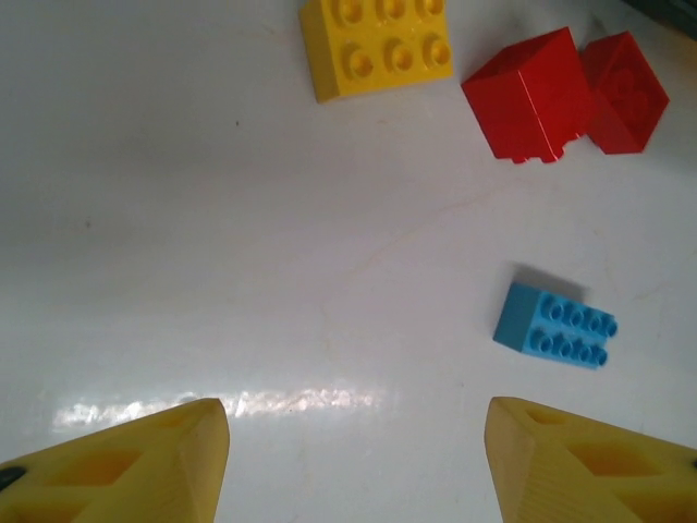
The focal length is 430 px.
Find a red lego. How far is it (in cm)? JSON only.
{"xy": [530, 98], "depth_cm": 16.0}
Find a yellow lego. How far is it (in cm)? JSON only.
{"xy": [366, 46], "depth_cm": 14.0}
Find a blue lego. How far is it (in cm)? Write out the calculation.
Position in the image: (548, 326)
Opposite edges: (547, 358), (567, 298)
Apparent size = sqrt((567 - 547)^2 + (358 - 298)^2) = 63 px
Real size: about 3.1 cm
Depth = focal length * real size / apparent size = 430 * 3.1 / 63 = 21.2 cm
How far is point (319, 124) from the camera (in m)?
0.157
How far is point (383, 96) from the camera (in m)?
0.167
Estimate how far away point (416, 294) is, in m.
0.190
